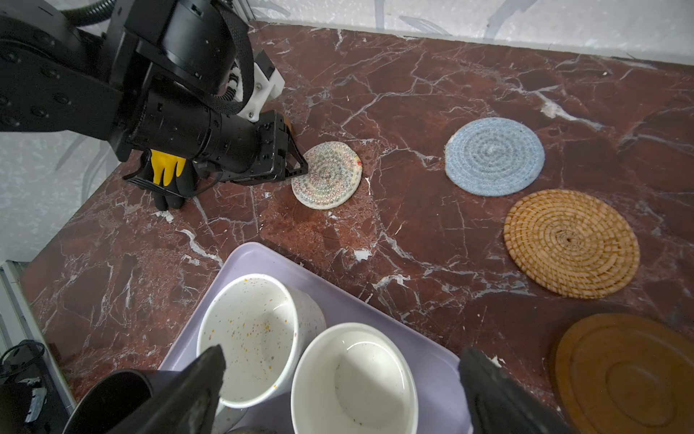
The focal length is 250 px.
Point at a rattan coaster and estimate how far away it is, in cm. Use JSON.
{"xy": [572, 243], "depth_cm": 24.0}
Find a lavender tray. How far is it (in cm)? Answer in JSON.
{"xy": [444, 415], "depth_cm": 21.4}
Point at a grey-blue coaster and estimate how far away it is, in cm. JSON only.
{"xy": [495, 152], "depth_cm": 29.8}
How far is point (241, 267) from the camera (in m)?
0.328
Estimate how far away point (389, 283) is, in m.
0.274
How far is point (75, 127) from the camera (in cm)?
15.6
